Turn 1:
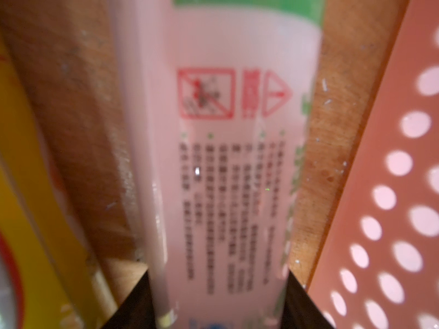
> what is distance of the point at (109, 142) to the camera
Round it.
8 cm.
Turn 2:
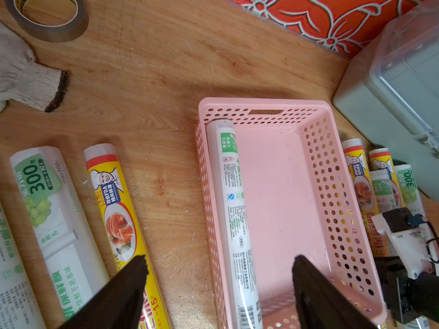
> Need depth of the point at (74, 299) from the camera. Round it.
20 cm.
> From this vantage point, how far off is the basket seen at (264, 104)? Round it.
29 cm.
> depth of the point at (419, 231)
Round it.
32 cm.
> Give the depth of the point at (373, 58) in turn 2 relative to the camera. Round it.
39 cm.
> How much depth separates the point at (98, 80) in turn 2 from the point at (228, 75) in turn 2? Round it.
9 cm.
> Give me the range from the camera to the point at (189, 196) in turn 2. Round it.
31 cm.
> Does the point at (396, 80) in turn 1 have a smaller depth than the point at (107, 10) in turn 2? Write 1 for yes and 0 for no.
1
